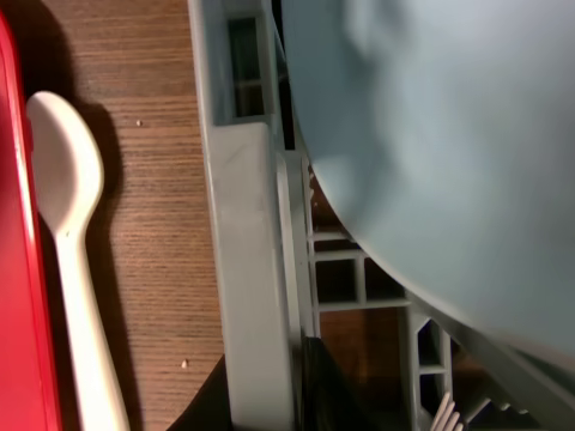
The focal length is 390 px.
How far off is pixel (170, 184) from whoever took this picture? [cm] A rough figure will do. 16
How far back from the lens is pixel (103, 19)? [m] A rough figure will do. 0.16
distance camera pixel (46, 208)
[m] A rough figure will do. 0.16
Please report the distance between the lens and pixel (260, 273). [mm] 63
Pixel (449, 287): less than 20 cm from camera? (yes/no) Yes
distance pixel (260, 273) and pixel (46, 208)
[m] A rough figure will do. 0.14
